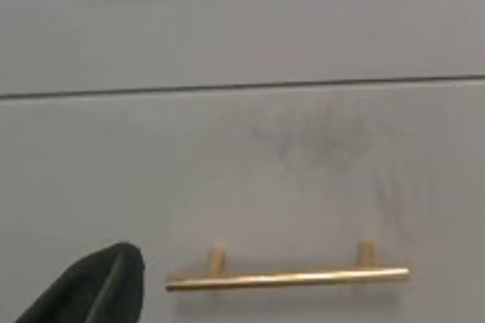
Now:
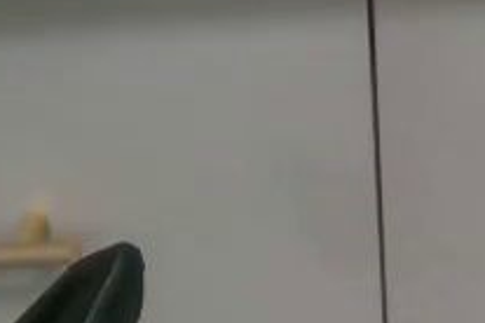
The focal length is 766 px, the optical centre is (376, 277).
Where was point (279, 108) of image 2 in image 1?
out of view
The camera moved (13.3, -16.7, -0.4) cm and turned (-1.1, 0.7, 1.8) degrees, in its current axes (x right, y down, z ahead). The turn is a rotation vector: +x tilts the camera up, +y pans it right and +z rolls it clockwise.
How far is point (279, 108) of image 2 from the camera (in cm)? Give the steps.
Same point in image 1: out of view, so can't triangulate
Depth ≈ 33.3 cm
